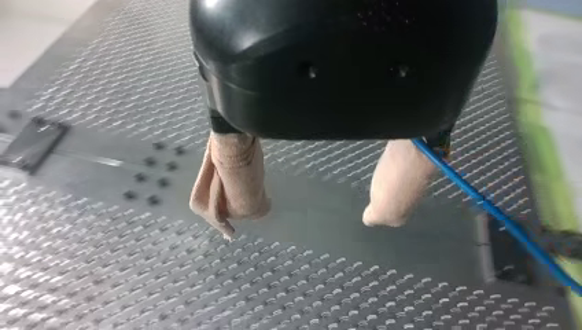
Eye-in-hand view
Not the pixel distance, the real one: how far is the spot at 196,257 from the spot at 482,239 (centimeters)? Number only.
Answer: 35.3
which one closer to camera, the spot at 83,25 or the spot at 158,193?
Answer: spot at 158,193
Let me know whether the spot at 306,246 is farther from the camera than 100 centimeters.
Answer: no
